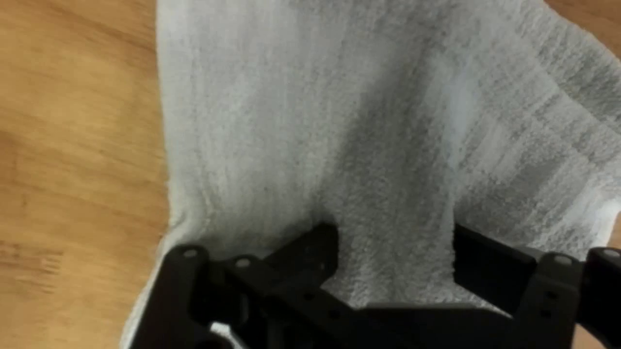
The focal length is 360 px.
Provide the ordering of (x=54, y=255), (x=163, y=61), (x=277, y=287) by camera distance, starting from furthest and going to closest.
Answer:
(x=54, y=255) → (x=163, y=61) → (x=277, y=287)

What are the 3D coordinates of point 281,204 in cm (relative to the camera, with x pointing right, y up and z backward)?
(-1.2, -1.1, -14.0)

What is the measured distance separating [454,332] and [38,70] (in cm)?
15.2

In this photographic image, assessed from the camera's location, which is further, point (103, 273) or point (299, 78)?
point (103, 273)

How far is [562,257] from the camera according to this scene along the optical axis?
0.385ft

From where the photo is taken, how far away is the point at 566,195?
14.1cm

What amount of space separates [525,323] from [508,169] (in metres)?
0.075

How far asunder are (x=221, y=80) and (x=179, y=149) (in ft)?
0.100

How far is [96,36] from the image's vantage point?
12.0cm

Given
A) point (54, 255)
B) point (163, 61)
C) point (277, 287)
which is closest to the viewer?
point (277, 287)

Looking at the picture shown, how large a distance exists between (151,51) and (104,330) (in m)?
0.124

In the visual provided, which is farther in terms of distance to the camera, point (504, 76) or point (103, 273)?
point (103, 273)

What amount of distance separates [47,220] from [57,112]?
1.74 inches

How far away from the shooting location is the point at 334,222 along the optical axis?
143 mm

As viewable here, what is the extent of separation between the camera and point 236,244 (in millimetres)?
143

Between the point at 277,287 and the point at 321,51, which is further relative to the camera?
the point at 321,51

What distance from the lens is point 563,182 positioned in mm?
139

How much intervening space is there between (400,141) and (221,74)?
6.9cm

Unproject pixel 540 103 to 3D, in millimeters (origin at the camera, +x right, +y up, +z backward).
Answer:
(85, 27, -133)

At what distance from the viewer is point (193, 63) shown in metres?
0.123

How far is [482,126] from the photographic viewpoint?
0.135 metres

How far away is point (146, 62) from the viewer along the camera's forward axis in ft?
0.408

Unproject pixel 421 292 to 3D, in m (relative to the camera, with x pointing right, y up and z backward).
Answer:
(0.045, -0.047, -0.145)
